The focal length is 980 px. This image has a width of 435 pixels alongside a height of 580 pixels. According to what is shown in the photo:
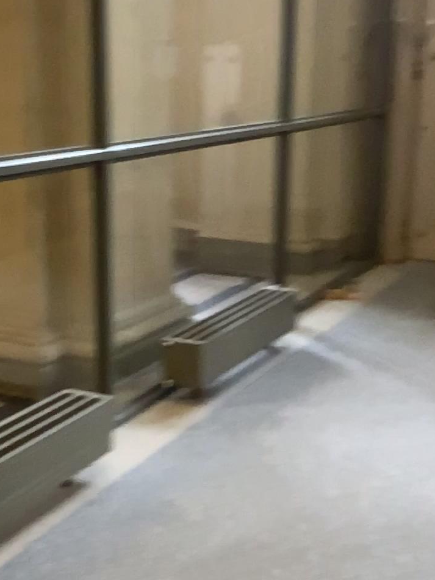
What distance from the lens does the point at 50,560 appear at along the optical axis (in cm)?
295

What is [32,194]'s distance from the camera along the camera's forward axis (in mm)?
4499

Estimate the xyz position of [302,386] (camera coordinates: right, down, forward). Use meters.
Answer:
(0.40, 0.46, 4.64)

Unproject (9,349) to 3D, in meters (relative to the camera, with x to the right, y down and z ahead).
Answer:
(-0.97, 0.28, 4.56)

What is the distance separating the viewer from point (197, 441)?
3.95 m

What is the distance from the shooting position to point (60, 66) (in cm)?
436

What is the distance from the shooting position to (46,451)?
318 cm

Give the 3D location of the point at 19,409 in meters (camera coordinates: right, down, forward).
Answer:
(-0.73, 0.44, 3.57)

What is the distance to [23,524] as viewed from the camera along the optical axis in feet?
10.4

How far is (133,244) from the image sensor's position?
4936 mm

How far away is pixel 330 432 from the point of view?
407cm

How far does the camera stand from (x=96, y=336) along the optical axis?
464 centimetres
